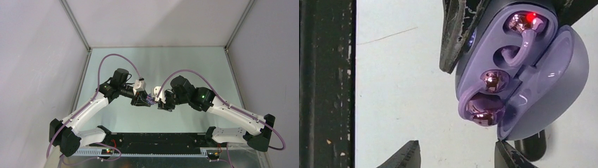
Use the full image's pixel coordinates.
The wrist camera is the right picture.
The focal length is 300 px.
camera range to the case at <511, 71>	5.1 inches
the case at <511, 71> lateral side	Right
